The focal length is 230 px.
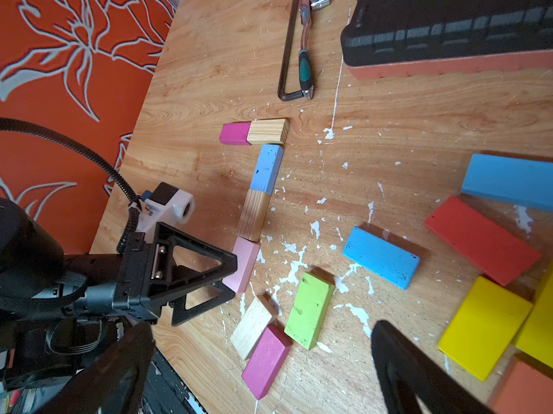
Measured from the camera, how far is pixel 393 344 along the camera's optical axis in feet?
0.279

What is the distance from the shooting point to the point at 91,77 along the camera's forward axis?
54.5 centimetres

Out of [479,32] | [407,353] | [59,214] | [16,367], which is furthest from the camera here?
[59,214]

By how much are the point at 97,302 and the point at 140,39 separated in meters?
0.693

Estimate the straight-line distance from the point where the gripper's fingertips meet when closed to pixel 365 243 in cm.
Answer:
15.2

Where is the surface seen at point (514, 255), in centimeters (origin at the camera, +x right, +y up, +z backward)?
(16.1, -3.1, -16.9)

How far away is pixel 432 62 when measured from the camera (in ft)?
0.699

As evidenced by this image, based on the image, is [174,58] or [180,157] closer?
[180,157]

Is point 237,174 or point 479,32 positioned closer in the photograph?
point 479,32

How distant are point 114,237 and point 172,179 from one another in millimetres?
220

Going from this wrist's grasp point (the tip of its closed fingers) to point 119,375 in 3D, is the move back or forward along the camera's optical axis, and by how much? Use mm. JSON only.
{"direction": "back", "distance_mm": 23}

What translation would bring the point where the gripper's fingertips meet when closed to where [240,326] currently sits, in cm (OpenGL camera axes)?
(-3.8, -8.0, -17.4)

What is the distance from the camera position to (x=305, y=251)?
0.266m

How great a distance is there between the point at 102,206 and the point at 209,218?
45.6cm

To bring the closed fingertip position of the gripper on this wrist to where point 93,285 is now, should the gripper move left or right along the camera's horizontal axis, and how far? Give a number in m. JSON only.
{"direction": "left", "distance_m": 0.163}

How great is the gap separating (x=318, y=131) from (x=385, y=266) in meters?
0.167

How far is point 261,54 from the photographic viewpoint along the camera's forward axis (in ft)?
1.264

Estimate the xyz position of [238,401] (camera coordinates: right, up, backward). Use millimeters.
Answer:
(-44, -206, -266)

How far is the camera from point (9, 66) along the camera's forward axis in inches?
17.17

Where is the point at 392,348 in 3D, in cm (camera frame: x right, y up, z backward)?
(4.0, -4.6, -8.5)

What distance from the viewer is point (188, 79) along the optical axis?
1.641 ft

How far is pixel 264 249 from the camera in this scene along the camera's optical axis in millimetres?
294

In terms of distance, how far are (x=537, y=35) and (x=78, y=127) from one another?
773 millimetres

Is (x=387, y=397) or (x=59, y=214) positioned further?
(x=59, y=214)

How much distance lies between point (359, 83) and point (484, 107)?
120mm

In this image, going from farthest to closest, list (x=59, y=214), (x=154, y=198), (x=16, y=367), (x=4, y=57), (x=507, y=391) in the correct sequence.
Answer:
(x=59, y=214) > (x=4, y=57) > (x=16, y=367) > (x=154, y=198) > (x=507, y=391)

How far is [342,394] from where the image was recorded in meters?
0.216
